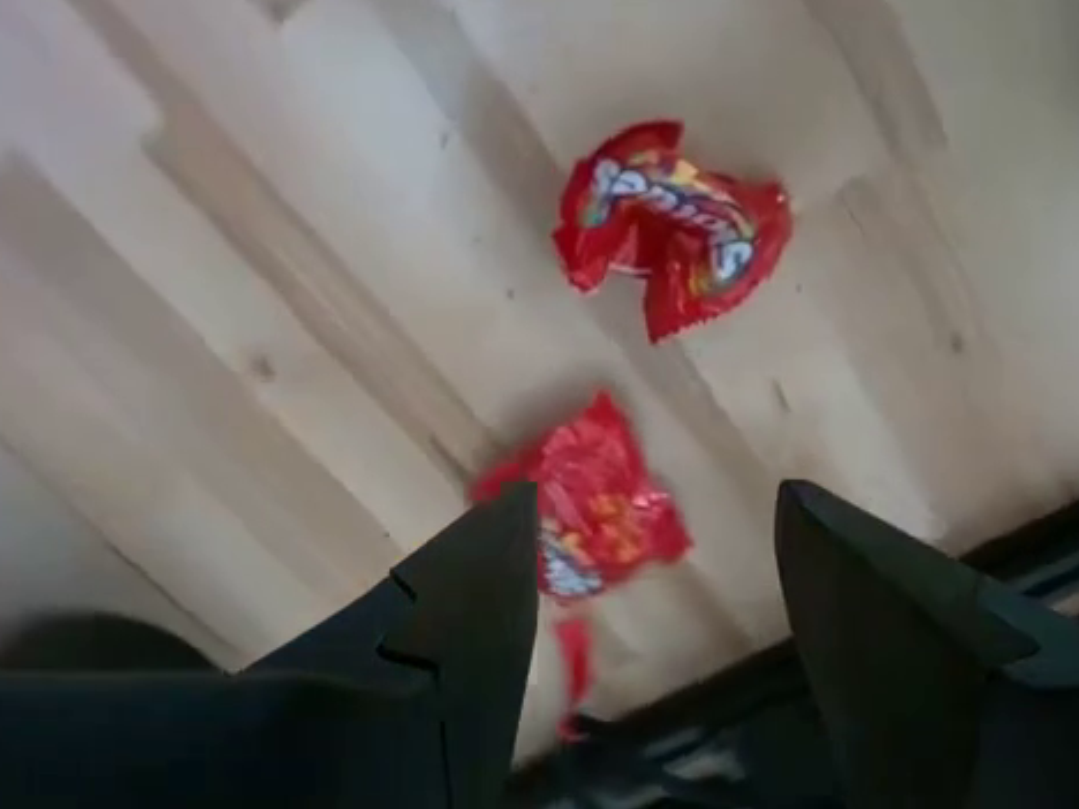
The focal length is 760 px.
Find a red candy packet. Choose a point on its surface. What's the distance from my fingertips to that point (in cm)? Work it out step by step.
Where the fingertips would meet: pixel (679, 520), depth: about 10.9 cm
Red candy packet: pixel (674, 224), depth: about 21.5 cm
Forward = object depth - fingertip depth = 21.5 - 10.9 = 10.6 cm
Right of the fingertips: about 0.9 cm
Down from the fingertips: about -6.6 cm
Distance = sqrt(forward^2 + right^2 + down^2) = sqrt(10.6^2 + 0.9^2 + (-6.6)^2) = 12.5 cm
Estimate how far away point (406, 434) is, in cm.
26.3
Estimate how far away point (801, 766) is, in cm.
26.8
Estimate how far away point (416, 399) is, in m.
0.257
